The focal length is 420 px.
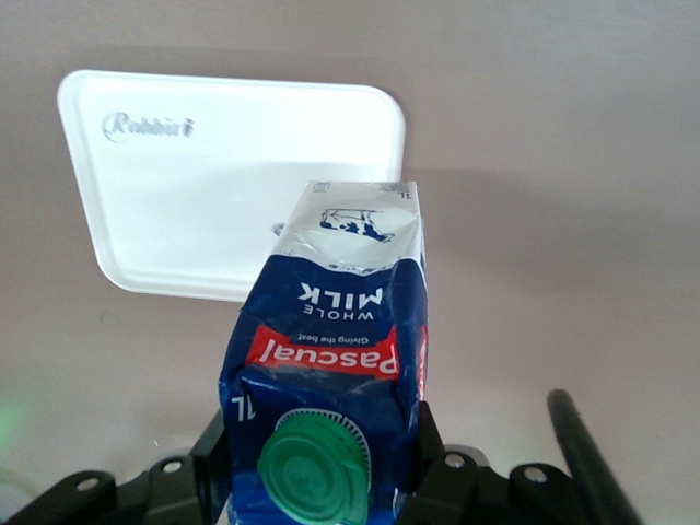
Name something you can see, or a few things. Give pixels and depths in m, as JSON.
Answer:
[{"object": "cream tray", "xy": [209, 186], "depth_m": 0.403}, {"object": "milk", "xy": [329, 340], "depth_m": 0.133}]

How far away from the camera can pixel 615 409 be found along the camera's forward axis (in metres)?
0.495

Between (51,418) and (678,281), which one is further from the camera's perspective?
(51,418)

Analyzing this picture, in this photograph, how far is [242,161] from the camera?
0.389 metres

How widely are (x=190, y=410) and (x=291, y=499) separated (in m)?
0.485

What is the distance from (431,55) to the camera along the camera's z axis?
0.341m

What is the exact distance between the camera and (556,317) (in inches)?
17.45

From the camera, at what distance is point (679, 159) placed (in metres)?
0.361

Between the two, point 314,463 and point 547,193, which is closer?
point 314,463

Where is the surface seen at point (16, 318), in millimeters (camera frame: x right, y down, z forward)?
(-404, 66, 504)

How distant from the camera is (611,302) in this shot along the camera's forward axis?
43.0 cm

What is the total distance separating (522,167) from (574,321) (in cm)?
18.0

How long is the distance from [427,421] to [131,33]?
38.6cm

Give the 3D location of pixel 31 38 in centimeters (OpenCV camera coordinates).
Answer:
(-27.5, -19.3, 35.9)

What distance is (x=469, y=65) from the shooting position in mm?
342

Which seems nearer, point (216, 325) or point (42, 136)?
point (42, 136)

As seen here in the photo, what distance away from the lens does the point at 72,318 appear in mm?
496

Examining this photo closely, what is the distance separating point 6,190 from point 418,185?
41.5 cm
